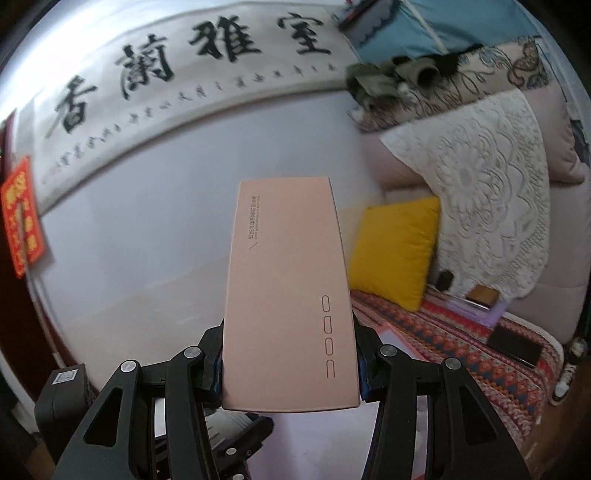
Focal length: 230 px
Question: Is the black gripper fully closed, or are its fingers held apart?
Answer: Its fingers are held apart, with something between them.

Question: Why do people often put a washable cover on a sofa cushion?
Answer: It can be taken off and cleaned when it gets dirty.

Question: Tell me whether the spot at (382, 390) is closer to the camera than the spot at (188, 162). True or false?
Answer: true

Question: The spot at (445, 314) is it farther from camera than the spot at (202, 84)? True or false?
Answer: false

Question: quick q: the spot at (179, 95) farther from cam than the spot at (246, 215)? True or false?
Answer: true

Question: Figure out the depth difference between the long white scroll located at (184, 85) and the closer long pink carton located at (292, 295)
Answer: 0.656 metres

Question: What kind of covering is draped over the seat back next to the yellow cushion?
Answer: A white lace cloth

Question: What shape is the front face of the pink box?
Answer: It is a tall rectangle.

